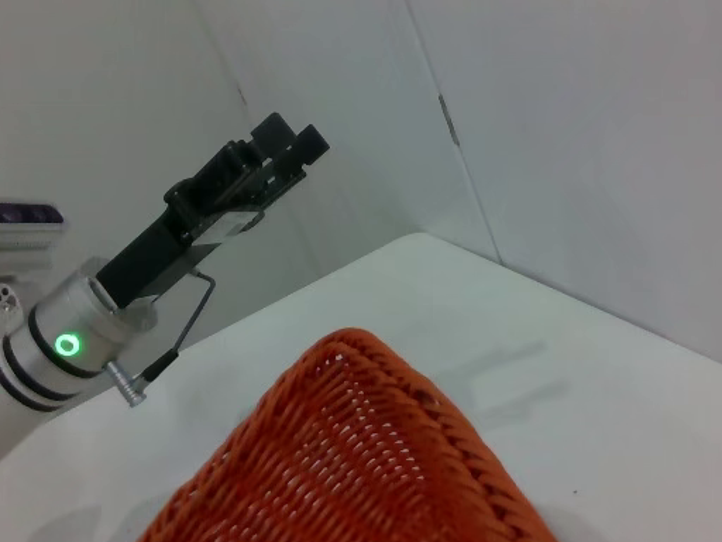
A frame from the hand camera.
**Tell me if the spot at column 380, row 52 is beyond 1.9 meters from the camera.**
no

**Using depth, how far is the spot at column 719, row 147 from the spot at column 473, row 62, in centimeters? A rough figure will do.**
~23 centimeters

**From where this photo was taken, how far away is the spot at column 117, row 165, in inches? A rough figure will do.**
~55 inches

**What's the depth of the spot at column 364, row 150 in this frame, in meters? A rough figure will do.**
~0.95 meters

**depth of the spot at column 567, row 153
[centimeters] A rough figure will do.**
~55 centimeters

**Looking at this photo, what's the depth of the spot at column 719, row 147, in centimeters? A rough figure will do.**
~41 centimeters

